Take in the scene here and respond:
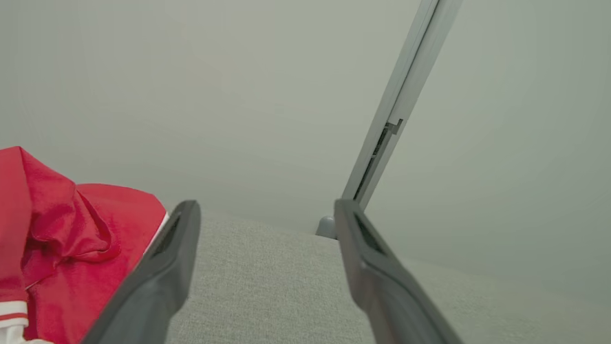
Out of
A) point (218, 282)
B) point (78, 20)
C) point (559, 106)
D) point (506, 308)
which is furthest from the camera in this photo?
point (559, 106)

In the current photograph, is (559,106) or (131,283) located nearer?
(131,283)

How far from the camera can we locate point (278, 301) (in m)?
0.30

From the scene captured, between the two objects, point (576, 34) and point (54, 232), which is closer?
point (54, 232)

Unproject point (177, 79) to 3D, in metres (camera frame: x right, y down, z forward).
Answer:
(-0.250, -0.182, 0.645)

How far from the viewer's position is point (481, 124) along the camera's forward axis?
73.7 cm

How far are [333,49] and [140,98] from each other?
39.2 cm

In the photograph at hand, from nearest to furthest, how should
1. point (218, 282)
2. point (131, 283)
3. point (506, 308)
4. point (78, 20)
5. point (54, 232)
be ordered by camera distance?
point (131, 283) < point (54, 232) < point (218, 282) < point (506, 308) < point (78, 20)

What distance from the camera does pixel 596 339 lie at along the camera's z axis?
1.484ft

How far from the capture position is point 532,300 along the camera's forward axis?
502mm

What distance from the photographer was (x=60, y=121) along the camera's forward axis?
649mm

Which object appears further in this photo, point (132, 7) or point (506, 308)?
point (132, 7)

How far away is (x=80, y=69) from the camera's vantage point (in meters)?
0.62

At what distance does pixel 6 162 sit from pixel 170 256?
24.6 cm

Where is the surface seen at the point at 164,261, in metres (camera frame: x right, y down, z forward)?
(-0.034, 0.022, 0.078)

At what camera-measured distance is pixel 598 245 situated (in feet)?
2.90

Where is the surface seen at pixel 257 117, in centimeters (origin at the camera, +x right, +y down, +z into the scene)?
(-9.9, -11.2, 68.9)

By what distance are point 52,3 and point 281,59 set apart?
1.418 feet

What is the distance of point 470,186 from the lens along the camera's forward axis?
0.79 meters

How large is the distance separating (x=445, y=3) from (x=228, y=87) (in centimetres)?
43.6

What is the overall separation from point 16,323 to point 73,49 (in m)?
0.60

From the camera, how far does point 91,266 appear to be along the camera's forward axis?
259 millimetres

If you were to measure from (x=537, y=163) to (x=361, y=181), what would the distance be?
391 mm
